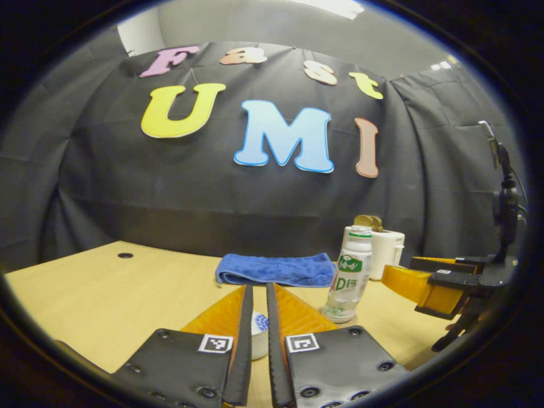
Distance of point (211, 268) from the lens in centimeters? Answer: 51 centimetres
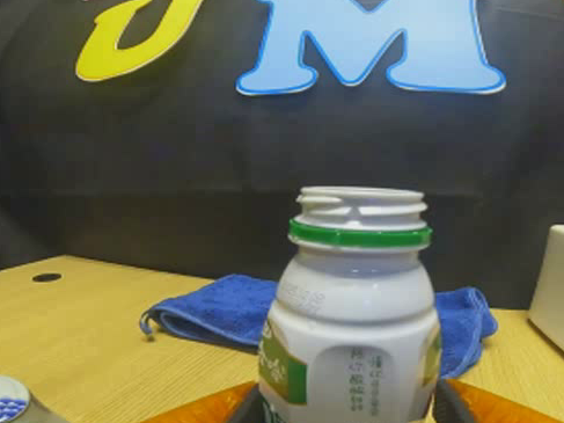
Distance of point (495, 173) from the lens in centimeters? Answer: 44 centimetres
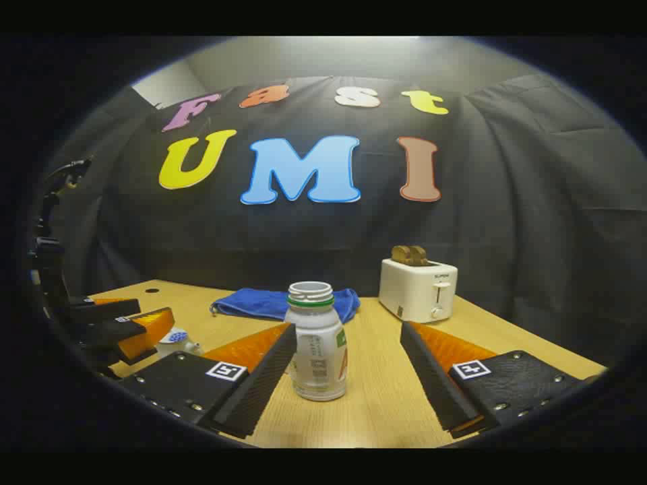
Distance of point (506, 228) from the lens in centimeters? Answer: 60 centimetres
